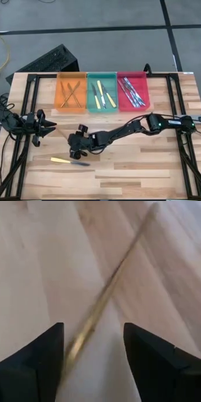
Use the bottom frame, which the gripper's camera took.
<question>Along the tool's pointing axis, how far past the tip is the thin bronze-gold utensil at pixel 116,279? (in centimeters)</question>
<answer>4.2 cm</answer>
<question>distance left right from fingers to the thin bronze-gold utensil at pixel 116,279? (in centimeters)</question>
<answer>1.9 cm to the right</answer>
